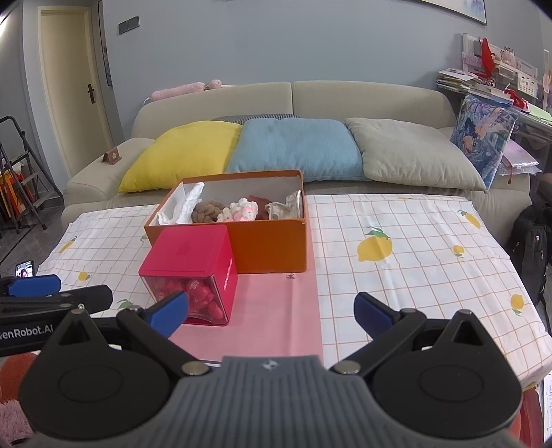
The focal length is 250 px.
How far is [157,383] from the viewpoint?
0.158 feet

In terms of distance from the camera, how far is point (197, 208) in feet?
1.706

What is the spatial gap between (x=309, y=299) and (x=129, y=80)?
180.2cm

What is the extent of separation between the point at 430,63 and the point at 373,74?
42.5 centimetres

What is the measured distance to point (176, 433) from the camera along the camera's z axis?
34 millimetres

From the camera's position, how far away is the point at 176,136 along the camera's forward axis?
3.012ft

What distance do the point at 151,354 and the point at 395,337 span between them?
0.073 meters

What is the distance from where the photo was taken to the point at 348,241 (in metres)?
0.540

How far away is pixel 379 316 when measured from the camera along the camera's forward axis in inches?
3.97

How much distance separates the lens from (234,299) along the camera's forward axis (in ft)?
1.443

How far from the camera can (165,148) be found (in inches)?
33.61

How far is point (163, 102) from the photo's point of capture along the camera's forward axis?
132.8 centimetres

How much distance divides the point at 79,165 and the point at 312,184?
105.76 inches

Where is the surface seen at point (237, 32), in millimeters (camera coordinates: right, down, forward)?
(-201, -1169, 1173)

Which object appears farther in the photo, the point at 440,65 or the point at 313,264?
the point at 440,65

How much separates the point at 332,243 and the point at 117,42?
1883 mm

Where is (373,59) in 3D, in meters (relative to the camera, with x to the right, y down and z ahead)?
(0.596, -1.027, 1.194)

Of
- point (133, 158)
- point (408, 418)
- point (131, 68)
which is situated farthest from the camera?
point (131, 68)

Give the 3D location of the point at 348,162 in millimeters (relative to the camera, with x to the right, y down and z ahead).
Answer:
(223, -207, 720)

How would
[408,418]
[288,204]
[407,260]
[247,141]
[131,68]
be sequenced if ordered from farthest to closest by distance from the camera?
[131,68]
[247,141]
[288,204]
[407,260]
[408,418]

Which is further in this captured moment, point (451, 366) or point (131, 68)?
point (131, 68)

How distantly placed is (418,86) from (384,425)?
1.782 meters

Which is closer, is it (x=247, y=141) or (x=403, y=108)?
(x=247, y=141)
